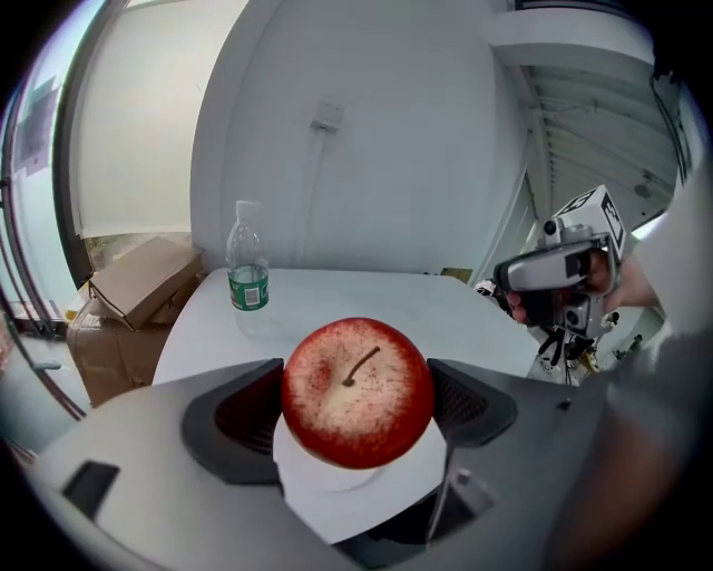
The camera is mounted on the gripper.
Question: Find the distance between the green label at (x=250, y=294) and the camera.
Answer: 23.2 cm

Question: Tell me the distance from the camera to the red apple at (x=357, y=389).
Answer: 7.2 cm

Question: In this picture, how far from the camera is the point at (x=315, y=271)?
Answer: 55.1 cm

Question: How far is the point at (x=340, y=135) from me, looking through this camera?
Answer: 42.8 cm

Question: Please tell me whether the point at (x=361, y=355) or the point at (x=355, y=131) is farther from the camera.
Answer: The point at (x=355, y=131)

